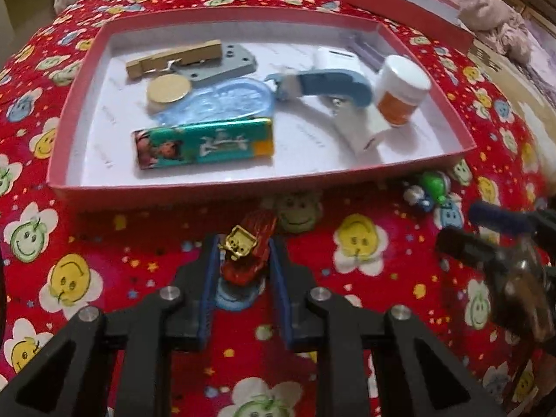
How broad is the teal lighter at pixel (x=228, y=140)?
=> Best guess: 2.2 cm.
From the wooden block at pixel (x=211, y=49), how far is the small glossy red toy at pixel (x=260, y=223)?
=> 13.4 cm or so.
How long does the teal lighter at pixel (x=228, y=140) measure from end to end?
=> I'd guess 7.6 cm.
